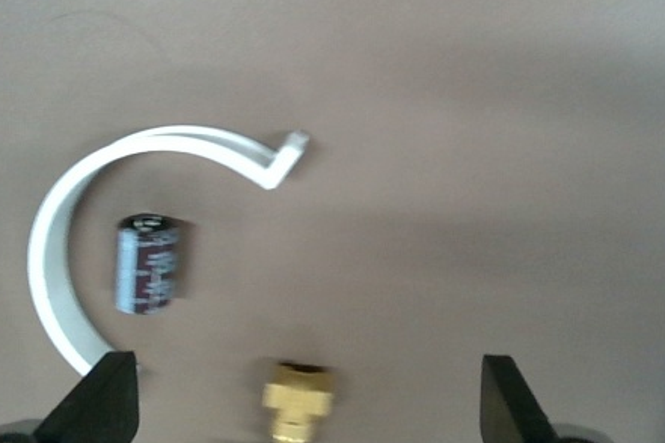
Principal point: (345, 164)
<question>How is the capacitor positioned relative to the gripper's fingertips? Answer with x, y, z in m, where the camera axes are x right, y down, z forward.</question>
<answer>-0.093, -0.010, 0.143</answer>
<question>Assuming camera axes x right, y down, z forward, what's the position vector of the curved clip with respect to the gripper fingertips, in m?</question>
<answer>-0.149, -0.013, 0.146</answer>
